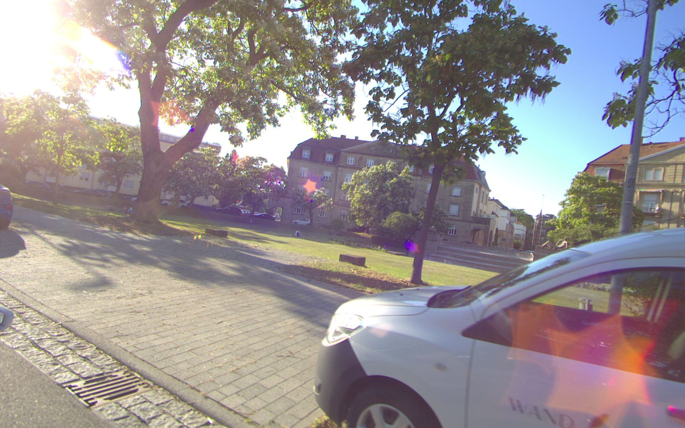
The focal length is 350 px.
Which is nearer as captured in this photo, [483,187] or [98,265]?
[98,265]

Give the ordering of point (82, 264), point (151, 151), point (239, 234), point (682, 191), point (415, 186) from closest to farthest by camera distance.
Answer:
point (82, 264), point (151, 151), point (239, 234), point (682, 191), point (415, 186)

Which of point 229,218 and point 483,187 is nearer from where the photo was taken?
point 229,218

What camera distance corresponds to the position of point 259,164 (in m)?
59.3

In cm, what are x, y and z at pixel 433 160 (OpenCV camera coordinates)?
(196, -133, 771)

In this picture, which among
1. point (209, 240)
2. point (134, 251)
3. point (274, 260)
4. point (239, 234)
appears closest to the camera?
point (134, 251)

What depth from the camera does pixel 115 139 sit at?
68.5ft

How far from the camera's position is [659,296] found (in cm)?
258

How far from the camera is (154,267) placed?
24.1ft

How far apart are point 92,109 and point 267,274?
2047cm

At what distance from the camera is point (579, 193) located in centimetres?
4542

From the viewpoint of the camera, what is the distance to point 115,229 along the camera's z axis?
12.5m

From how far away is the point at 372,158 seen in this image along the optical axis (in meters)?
79.3

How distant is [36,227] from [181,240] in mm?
4132

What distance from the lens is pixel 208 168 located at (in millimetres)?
56193

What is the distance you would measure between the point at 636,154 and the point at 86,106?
26.1m

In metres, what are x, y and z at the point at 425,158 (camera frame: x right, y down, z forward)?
(1.95, -1.51, 8.44)

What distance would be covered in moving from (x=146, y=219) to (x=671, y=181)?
234 feet

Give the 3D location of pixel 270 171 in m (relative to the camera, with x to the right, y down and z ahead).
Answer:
(-12.30, -8.44, 58.96)

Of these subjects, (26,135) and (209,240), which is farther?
(26,135)

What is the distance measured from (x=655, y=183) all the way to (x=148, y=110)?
70.8 metres

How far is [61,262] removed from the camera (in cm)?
679

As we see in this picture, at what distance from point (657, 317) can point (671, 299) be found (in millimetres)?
163
